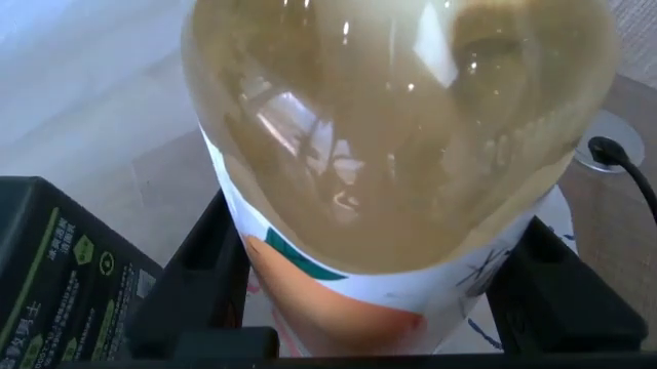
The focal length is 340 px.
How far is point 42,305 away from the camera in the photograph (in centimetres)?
8.8

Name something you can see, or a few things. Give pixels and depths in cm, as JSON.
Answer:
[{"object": "dark pump bottle", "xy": [62, 282], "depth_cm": 9.4}]

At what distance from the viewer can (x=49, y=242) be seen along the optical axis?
9.0cm

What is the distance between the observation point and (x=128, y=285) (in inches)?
4.89

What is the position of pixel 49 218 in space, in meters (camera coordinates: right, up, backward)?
(-0.076, -0.009, -0.090)

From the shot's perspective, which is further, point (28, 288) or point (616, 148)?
point (616, 148)

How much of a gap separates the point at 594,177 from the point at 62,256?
30.0cm

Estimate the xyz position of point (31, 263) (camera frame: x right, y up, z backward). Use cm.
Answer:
(-7.6, -2.0, -8.4)

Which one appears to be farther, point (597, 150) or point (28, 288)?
point (597, 150)

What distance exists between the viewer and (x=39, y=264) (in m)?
0.086

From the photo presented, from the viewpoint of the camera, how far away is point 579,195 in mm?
223

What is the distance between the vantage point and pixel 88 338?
104 millimetres

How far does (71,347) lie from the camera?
0.319ft

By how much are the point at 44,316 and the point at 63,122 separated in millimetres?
189

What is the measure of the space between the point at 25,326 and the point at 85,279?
2.1cm

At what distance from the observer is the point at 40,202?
0.087 meters

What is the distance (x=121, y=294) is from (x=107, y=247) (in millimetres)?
19
